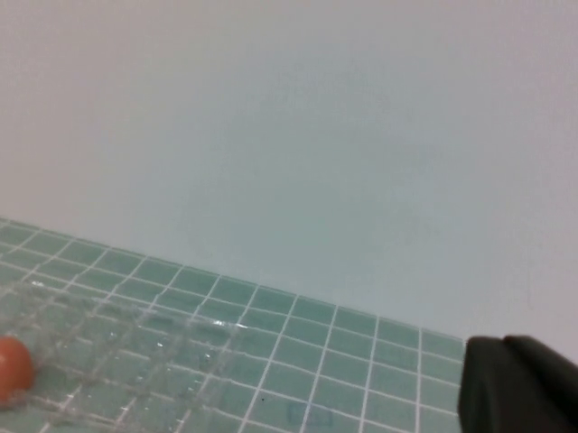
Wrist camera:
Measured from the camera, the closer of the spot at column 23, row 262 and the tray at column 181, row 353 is the tray at column 181, row 353.
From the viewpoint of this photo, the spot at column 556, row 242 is 52.9 centimeters away.
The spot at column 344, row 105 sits 51.6 centimeters from the camera.
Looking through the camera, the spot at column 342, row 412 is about 48.4 centimeters away.
